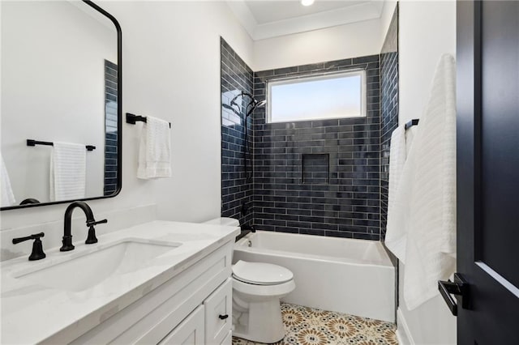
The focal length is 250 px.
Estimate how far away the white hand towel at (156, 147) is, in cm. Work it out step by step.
Edges: (153, 116), (153, 178)
True size ≈ 36.5 cm
Size in the image = 178 - 116 = 62 px
Distance = focal length * true size / size in the image = 250 * 36.5 / 62 = 147.2 cm
